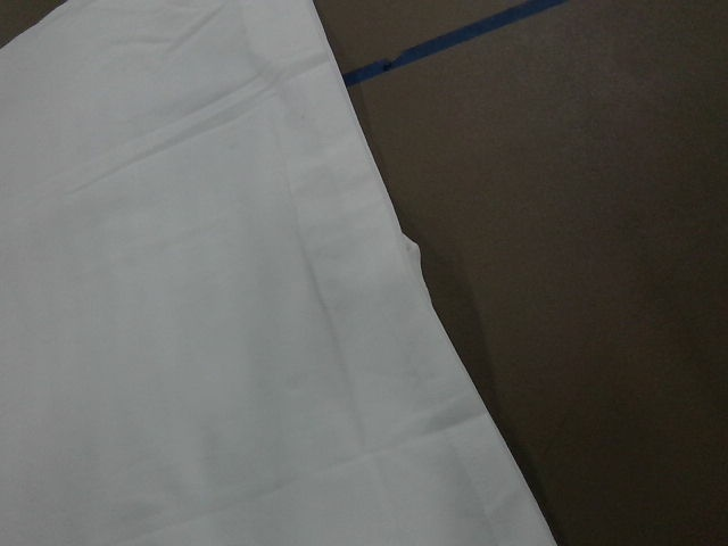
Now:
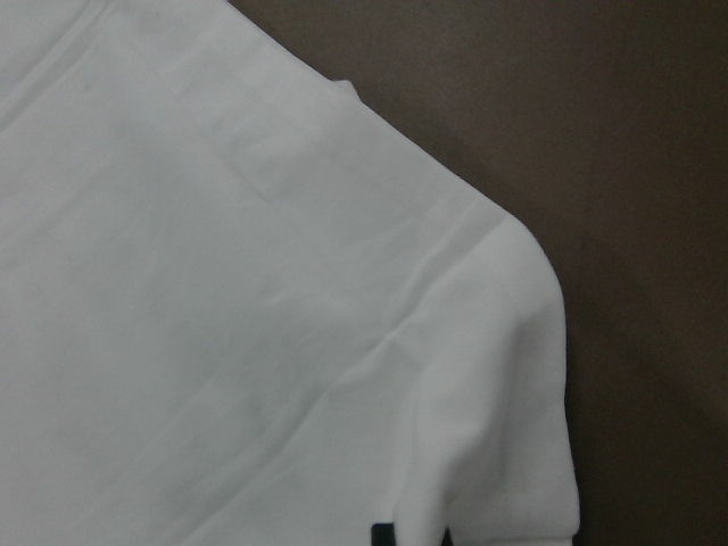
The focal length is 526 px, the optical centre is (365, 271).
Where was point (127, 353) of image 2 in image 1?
[180, 376]
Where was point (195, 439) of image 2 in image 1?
[200, 466]
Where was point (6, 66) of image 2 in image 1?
[179, 101]
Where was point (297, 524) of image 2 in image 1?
out of view
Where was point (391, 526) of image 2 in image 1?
out of view
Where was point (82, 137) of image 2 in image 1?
[212, 189]
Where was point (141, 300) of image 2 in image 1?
[204, 341]
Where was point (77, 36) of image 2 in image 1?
[239, 103]
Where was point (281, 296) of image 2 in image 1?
[302, 390]
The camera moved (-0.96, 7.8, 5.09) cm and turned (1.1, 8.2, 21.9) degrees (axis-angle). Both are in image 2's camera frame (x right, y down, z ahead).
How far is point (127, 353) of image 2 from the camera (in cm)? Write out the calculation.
Same point in image 1: (180, 376)
Lens distortion: small
With the camera's turn undone = (180, 376) rotated by (-1.1, -8.2, -21.9) degrees = (150, 473)
Parallax in y = 473 − 353 = 120 px
Pixels from centre = 473 − 271 = 202 px
Depth = (focal length × move down − pixels from centre × move ahead) ÷ parallax = (526 × 7.8 − 202 × 5.09) ÷ 120 = (4102.8 − 1028.18) ÷ 120 = 3074.62 ÷ 120 = 25.6 cm
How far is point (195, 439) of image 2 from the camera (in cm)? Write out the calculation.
Same point in image 1: (200, 466)
Lens distortion: small
With the camera's turn undone = (200, 466) rotated by (-1.1, -8.2, -21.9) degrees = (207, 552)
Parallax in y = 552 − 439 = 113 px
Pixels from centre = 552 − 271 = 281 px
Depth = (focal length × move down − pixels from centre × move ahead) ÷ parallax = (526 × 7.8 − 281 × 5.09) ÷ 113 = (4102.8 − 1430.29) ÷ 113 = 2672.51 ÷ 113 = 23.7 cm
